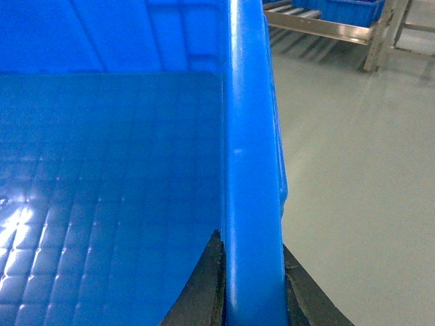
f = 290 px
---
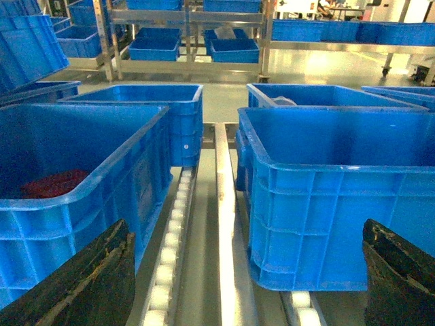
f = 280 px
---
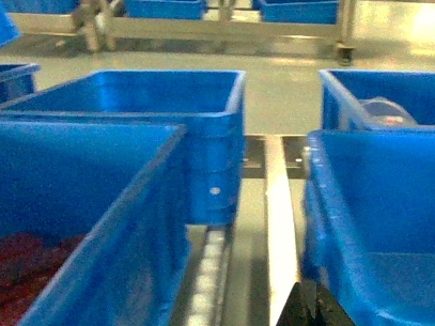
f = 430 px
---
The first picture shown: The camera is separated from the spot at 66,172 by 269 millimetres.
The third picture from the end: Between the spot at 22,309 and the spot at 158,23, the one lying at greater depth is the spot at 158,23.
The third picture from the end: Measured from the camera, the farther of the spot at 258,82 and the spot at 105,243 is the spot at 105,243.
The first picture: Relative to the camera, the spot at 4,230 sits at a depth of 246 millimetres.
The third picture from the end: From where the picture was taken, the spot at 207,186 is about 262 millimetres away.
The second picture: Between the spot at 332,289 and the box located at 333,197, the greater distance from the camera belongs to the spot at 332,289.
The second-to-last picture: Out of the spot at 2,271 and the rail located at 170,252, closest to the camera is the spot at 2,271.
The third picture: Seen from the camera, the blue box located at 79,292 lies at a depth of 247 millimetres.
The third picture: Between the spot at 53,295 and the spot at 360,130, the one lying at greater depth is the spot at 360,130.
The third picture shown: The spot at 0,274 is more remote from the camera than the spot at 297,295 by 391 millimetres.
